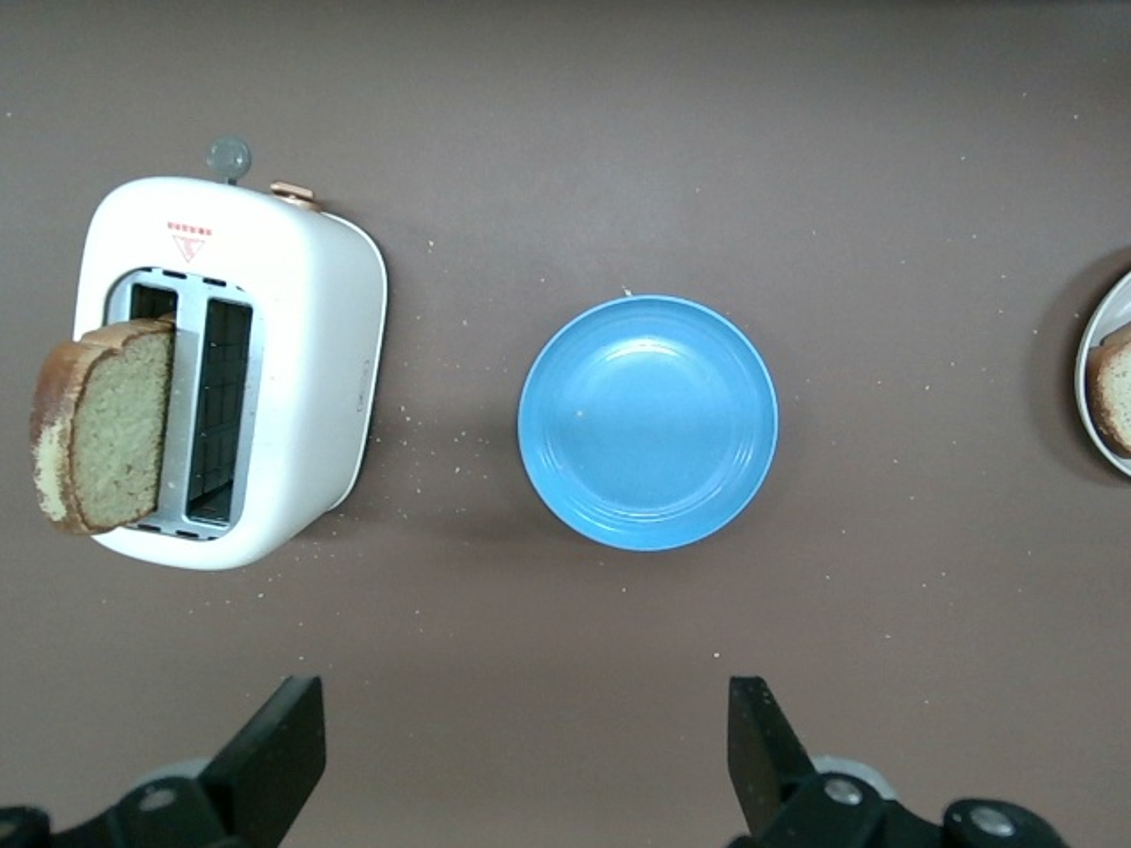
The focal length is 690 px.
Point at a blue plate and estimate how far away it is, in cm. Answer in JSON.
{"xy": [647, 424], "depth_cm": 54.0}
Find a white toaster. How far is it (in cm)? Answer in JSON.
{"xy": [303, 371], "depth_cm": 38.5}
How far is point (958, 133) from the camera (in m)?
0.511
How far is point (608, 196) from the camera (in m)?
0.517
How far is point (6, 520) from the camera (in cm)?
55.3
